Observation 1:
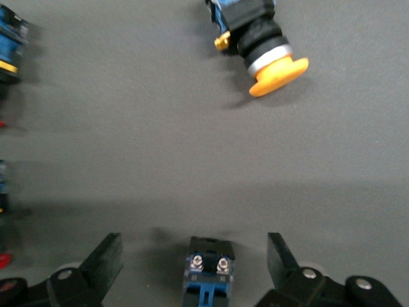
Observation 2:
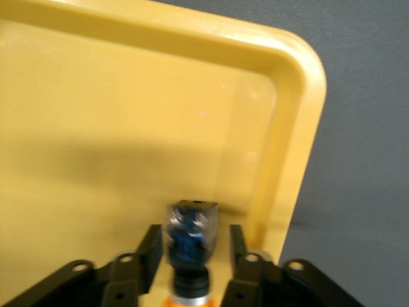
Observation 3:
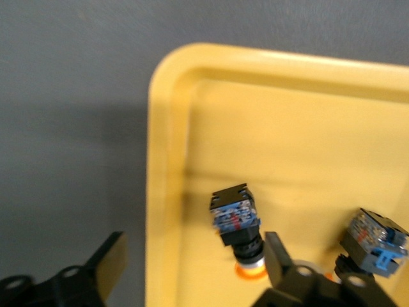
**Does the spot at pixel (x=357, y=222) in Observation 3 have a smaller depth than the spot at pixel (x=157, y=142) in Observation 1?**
No.

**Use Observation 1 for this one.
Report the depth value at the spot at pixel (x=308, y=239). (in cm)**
17.9

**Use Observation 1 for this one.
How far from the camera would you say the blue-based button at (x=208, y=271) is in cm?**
15.1

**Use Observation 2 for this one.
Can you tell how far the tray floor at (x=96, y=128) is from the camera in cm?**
18.7

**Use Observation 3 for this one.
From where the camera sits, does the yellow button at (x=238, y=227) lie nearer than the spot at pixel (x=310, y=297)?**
No.

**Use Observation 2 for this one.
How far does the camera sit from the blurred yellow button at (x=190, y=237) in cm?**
14.6

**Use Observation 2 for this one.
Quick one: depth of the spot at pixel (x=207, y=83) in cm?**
18.1

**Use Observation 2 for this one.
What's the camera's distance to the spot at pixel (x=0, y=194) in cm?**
19.7

